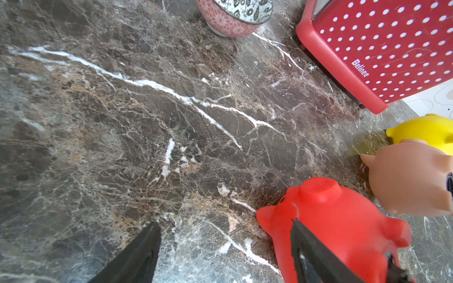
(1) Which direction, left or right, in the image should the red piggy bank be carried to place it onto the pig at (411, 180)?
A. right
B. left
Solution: A
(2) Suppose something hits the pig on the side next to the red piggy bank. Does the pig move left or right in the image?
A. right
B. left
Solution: A
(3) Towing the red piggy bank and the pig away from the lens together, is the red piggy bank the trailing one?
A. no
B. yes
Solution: B
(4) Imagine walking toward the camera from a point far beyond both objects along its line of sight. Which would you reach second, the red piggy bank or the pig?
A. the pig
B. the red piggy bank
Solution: B
